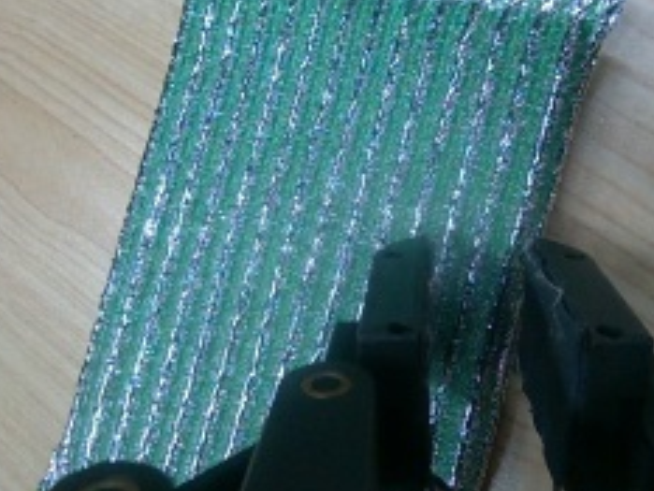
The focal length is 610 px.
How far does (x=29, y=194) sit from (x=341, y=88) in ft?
0.317

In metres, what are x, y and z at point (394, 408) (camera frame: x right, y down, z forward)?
(0.009, 0.020, 0.075)

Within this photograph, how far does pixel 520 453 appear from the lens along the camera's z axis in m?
0.106

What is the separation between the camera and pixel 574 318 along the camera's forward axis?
72 millimetres

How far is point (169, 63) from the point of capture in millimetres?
159

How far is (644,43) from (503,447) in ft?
0.271

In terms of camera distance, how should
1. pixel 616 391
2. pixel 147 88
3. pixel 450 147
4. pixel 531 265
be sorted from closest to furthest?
pixel 616 391
pixel 531 265
pixel 450 147
pixel 147 88

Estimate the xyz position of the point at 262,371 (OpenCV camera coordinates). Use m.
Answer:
(-0.012, 0.025, 0.125)

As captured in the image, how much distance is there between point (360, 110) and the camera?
0.393 ft

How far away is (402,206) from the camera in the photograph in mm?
113

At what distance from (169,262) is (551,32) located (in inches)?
3.58

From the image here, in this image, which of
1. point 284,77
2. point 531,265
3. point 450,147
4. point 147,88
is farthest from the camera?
point 147,88

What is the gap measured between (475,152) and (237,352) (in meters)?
0.063

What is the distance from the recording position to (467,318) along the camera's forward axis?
0.335 ft

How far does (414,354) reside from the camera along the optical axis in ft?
0.240

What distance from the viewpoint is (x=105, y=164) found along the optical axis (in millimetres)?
164

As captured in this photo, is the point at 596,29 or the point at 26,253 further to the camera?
the point at 26,253

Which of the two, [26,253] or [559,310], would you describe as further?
[26,253]

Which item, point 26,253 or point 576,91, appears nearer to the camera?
point 576,91

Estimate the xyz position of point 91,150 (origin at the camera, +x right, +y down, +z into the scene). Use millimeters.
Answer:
(-59, -24, 167)

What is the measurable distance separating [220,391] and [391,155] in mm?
60

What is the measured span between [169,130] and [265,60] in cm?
2.8

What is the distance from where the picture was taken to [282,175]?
12.8 cm
